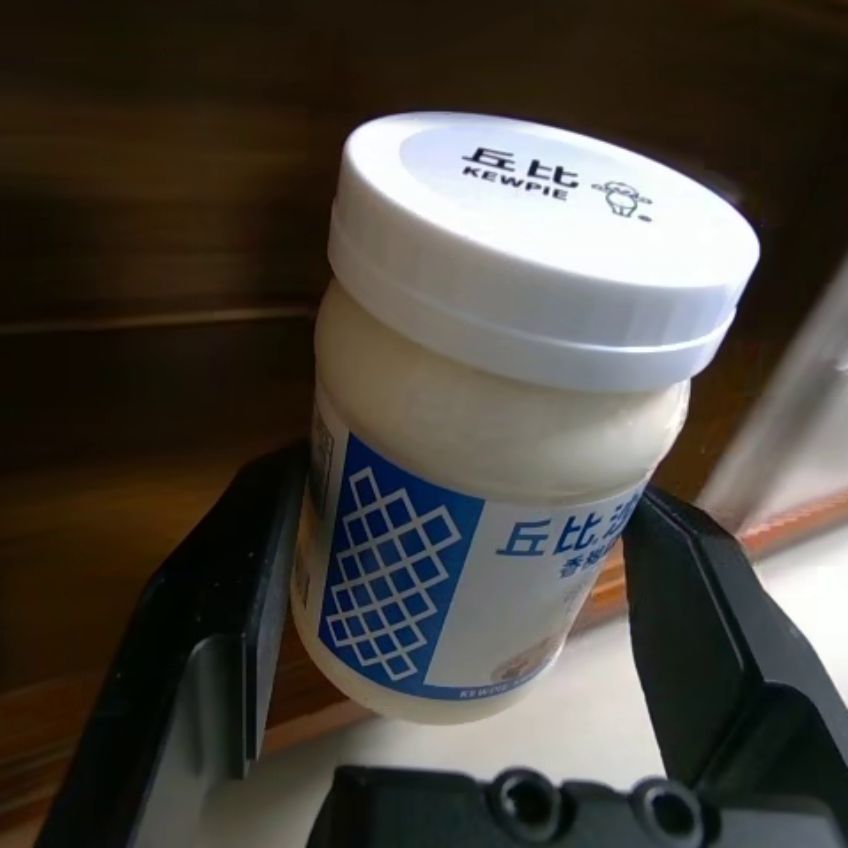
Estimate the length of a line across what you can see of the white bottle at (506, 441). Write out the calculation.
Actual span ≈ 9.1 cm
Endpoints: (454, 720), (564, 132)
Span in the image = √((564 - 454)² + (720 - 132)²) = 598 px
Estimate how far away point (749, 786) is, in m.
0.074
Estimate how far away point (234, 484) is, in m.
0.094
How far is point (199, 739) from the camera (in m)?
0.070
